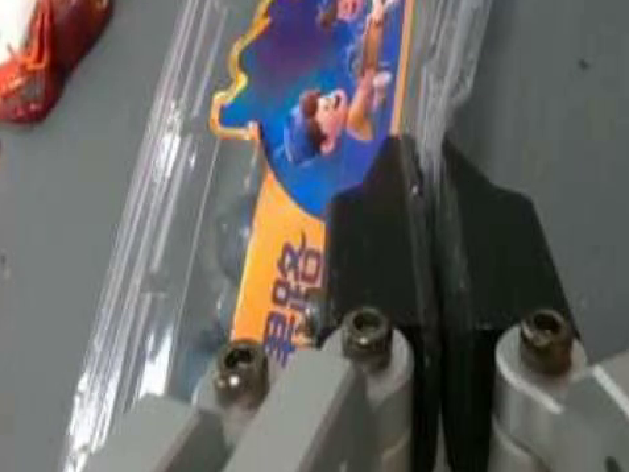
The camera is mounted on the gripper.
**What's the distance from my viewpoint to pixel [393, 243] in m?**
0.106

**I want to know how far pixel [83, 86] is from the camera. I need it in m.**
0.298

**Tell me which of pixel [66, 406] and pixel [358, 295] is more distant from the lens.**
pixel [66, 406]

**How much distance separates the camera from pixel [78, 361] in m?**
0.227

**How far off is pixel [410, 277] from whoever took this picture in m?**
0.101

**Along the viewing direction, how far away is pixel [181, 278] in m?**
0.200

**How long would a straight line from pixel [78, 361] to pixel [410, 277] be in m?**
0.160

